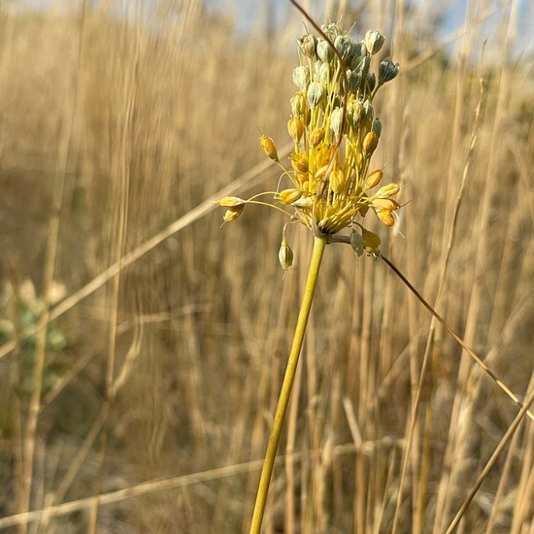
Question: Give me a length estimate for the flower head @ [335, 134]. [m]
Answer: approximately 0.040 m

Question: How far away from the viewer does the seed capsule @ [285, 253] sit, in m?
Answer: approximately 0.182 m

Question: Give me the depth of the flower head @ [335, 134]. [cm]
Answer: approximately 17.5 cm

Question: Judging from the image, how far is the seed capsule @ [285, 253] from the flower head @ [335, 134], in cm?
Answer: approximately 2.6 cm

